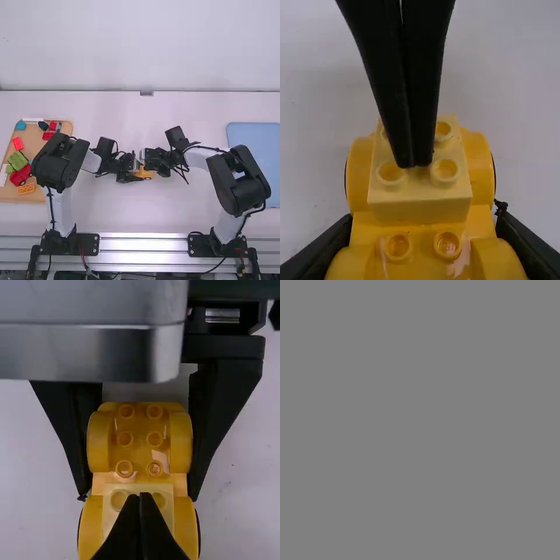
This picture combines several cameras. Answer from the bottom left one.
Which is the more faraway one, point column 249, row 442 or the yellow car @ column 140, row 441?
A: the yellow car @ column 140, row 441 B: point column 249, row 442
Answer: B
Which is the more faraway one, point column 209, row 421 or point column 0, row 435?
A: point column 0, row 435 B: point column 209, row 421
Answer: A
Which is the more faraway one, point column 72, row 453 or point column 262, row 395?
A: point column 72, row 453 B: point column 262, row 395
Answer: B
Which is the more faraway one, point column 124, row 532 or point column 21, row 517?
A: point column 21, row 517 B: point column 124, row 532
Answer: A
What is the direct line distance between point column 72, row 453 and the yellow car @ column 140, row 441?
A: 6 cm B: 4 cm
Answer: B
